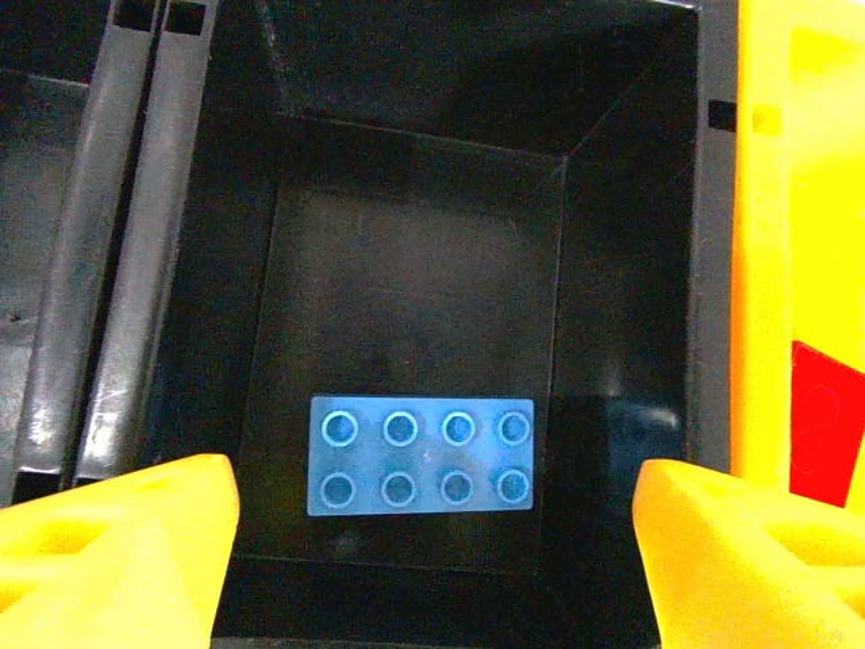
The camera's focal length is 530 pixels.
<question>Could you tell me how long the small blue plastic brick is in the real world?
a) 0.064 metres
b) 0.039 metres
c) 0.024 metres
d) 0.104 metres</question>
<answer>a</answer>
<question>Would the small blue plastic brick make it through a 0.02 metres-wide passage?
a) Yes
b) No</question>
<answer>b</answer>
